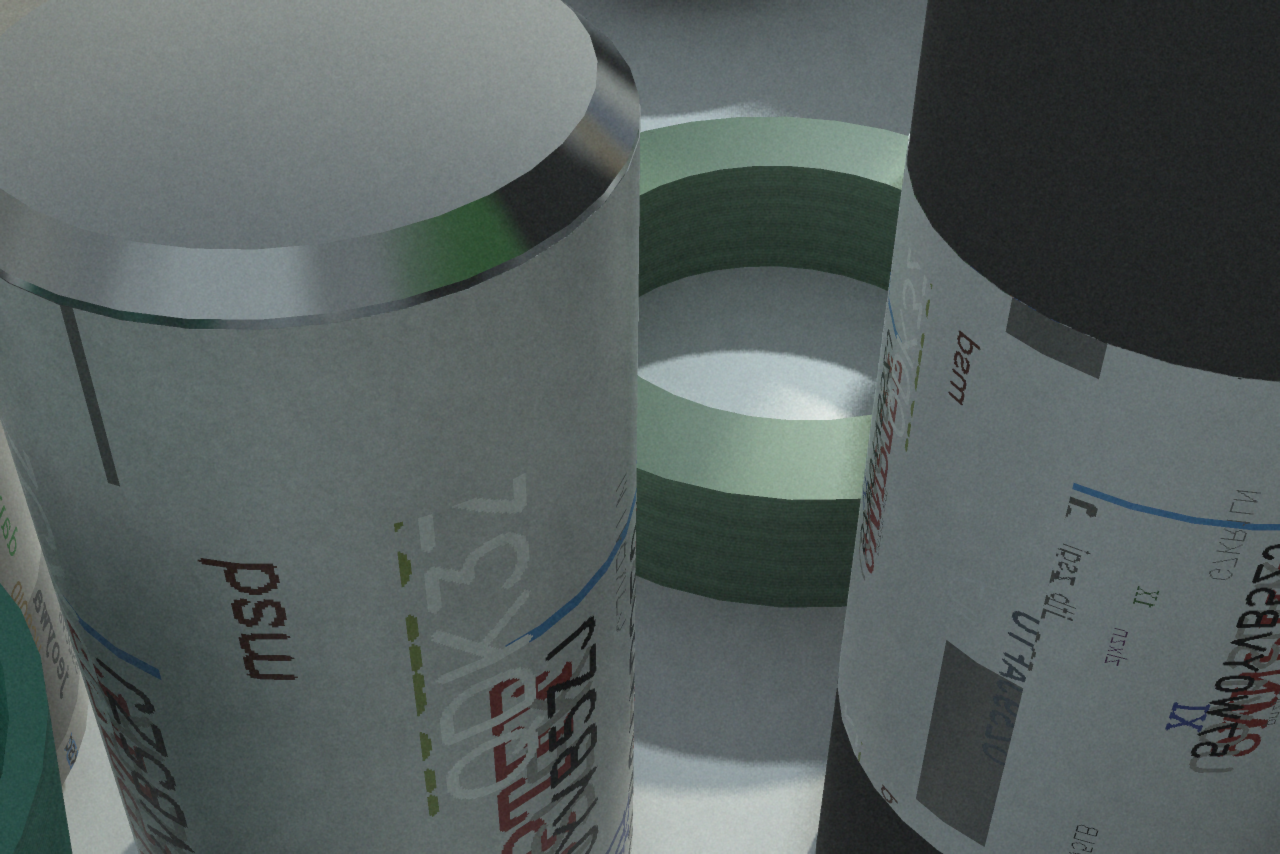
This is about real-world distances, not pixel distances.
As the crow flies, the spot at pixel <1027, 327> to the spot at pixel <765, 123> is 0.203 m.
The spot at pixel <765, 123> is at a depth of 0.338 m.
The real-world distance between the spot at pixel <976, 175> and the spot at pixel <470, 274> is approximately 0.043 m.
The scene depth at the spot at pixel <236, 59> is 0.157 m.
For the spot at pixel <1123, 765> versus the spot at pixel <1027, 327>, closer to the camera is the spot at pixel <1027, 327>.
A straight line from the spot at pixel <876, 747> to the spot at pixel <1123, 765> would be 0.033 m long.
